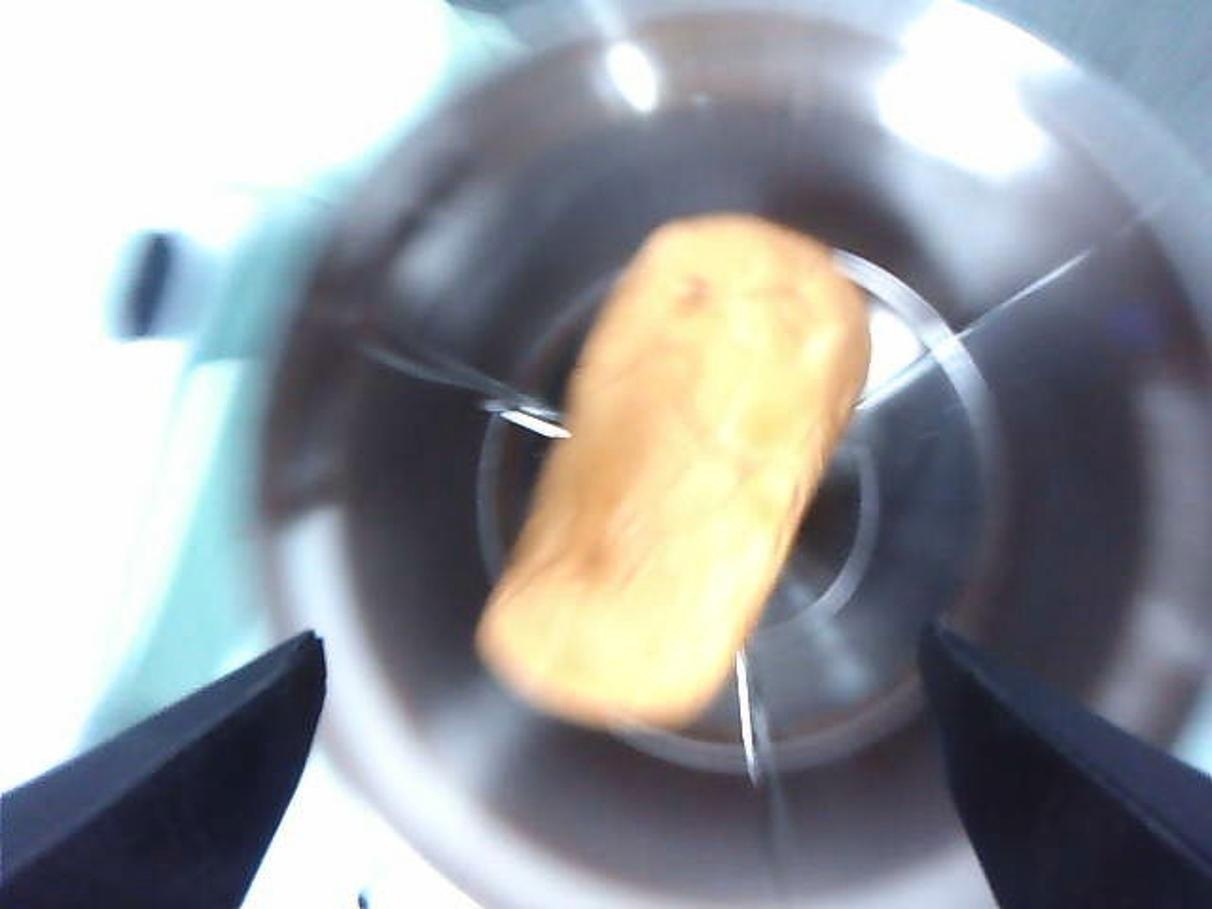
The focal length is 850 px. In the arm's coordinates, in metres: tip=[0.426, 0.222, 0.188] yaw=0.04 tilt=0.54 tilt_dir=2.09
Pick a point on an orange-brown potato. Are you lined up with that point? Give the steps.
Orange-brown potato: at (673, 548)
Going straight down, the gripper lands at: (643, 648)
Error right in the picture ~ 0.005 m
Error up in the picture ~ 0.016 m
Picture right, in the arm's axes = (cos(yaw), sin(yaw)) = (cos(0.04), sin(0.04)) = (0.999, 0.040)
Picture up, in the arm's axes = (-sin(yaw), cos(yaw)) = (-0.040, 0.999)
Move = error right * picture right + error up * picture up = 0.005 * (0.999, 0.040) + 0.016 * (-0.040, 0.999) = (0.004, 0.016) m
Goal = tip + move = (0.426, 0.222) + (0.004, 0.016) = (0.430, 0.238) m
Distance to move = sqrt(0.004**2 + 0.016**2) = 0.016 m
Lined up (within 0.02 m)? 0.016 < 0.02, so yes
